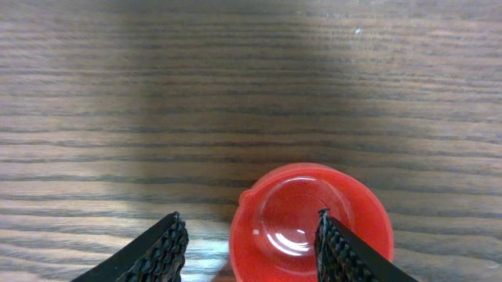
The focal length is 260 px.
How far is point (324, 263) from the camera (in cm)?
9.2
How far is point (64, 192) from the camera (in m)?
0.131
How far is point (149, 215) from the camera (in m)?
0.132
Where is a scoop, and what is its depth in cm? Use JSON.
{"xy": [302, 188], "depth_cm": 12.4}
